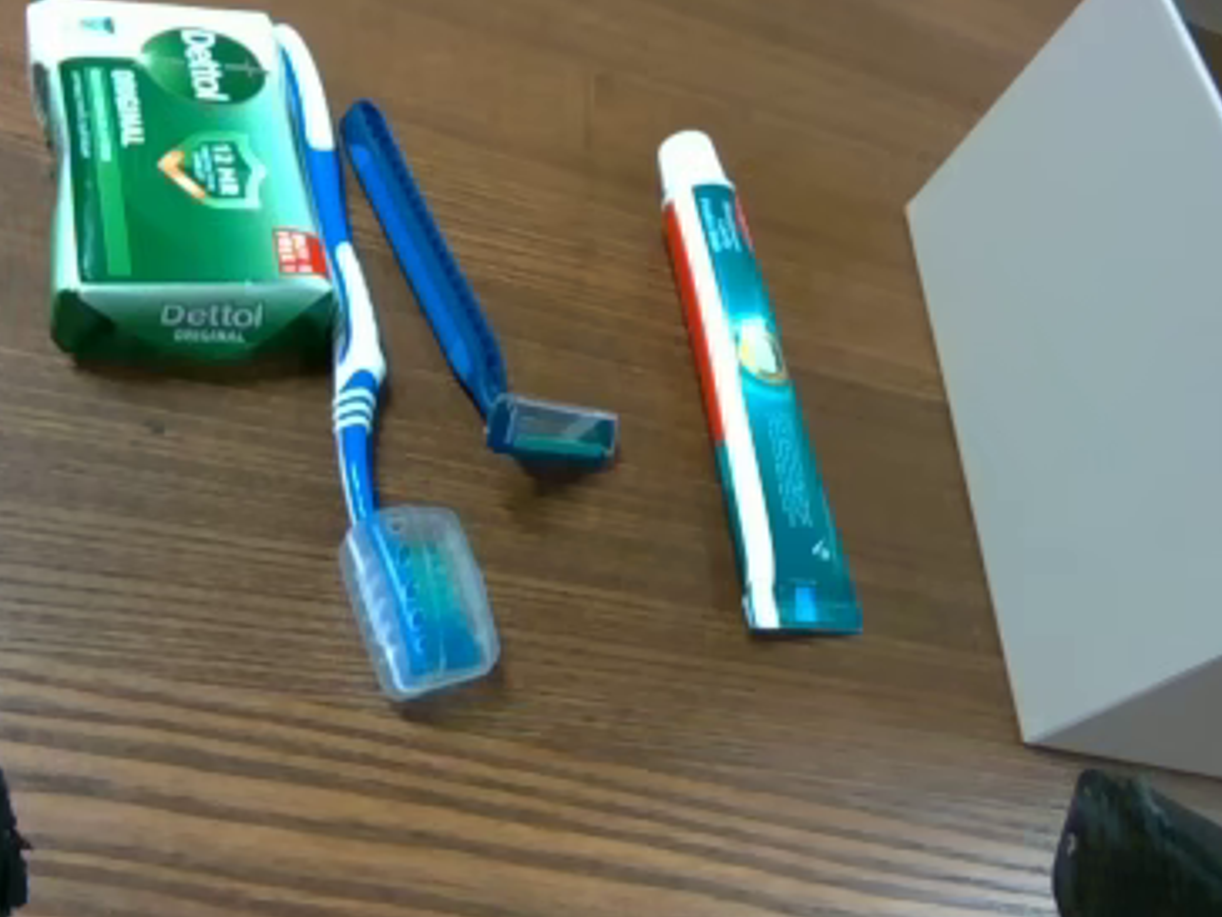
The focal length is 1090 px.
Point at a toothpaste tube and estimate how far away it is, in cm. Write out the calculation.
Pixel: (760, 381)
Edge pixels: (704, 399), (791, 377)
Size in the image = √((791 − 704)² + (399 − 377)²) = 90 px
Real size ≈ 2.3 cm
Distance from the camera = focal length × real size ÷ size in the image = 1090 × 2.3 ÷ 90 = 27.9 cm
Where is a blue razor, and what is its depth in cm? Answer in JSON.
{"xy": [458, 300], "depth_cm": 26.1}
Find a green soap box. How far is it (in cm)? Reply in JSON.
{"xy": [166, 183], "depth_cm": 22.2}
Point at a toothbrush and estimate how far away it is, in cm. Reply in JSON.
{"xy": [364, 364], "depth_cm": 23.5}
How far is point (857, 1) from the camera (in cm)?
43.1
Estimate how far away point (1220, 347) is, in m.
0.23
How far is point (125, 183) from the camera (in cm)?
21.9
